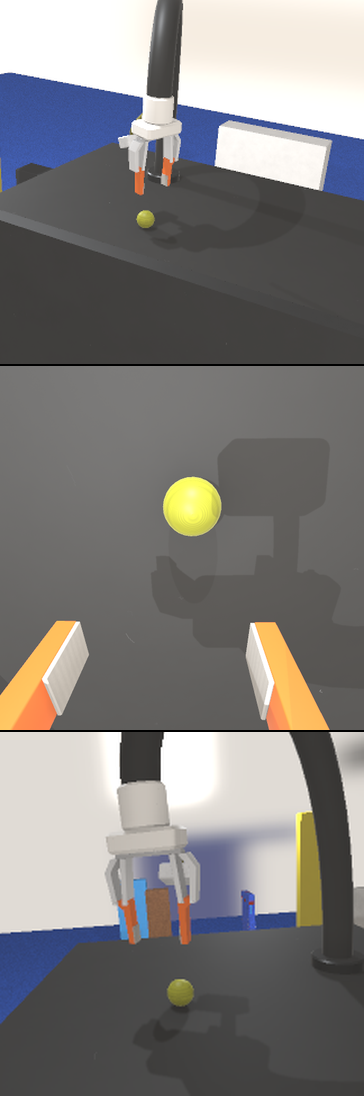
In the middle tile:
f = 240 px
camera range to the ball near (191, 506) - 14.0 cm
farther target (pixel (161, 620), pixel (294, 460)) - Pixel (161, 620)
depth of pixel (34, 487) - 17.4 cm
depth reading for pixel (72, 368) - 14.4 cm
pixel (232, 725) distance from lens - 29.1 cm
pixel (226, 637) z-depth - 23.2 cm
